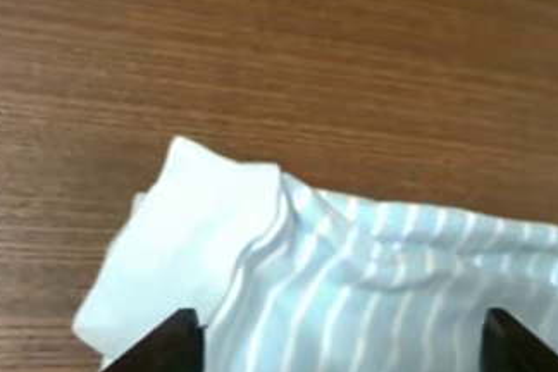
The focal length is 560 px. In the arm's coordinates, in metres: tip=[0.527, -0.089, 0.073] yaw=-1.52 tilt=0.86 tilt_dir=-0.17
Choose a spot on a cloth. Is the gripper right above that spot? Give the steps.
Cloth: at (340, 285)
Where the gripper would land: (278, 345)
Error right in the image ≈ 0.018 m
Error up in the image ≈ 0.018 m
Image right, in the arm's axes = (cos(yaw), sin(yaw)) = (cos(-1.52), sin(-1.52)) = (0.051, -0.999)
Image up, in the arm's axes = (-sin(yaw), cos(yaw)) = (0.999, 0.051)
Move = error right × image right + error up × image up = 0.018 × (0.051, -0.999) + 0.018 × (0.999, 0.051) = (0.019, -0.017) m
Target = tip + move = (0.527, -0.089) + (0.019, -0.017) = (0.546, -0.106) m
Length of the move = √(0.019² + (-0.017)²) = 0.025 m
Lined up (within 0.02 m)? 0.025 ≥ 0.02, so no
